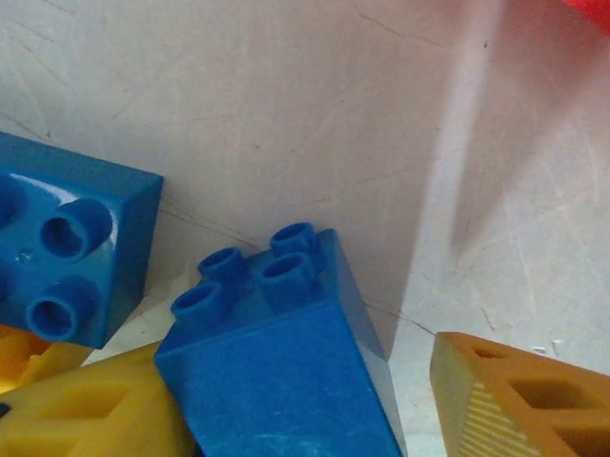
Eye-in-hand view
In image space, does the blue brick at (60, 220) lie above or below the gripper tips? Above
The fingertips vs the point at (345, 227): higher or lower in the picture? Lower
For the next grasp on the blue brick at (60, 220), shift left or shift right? Left
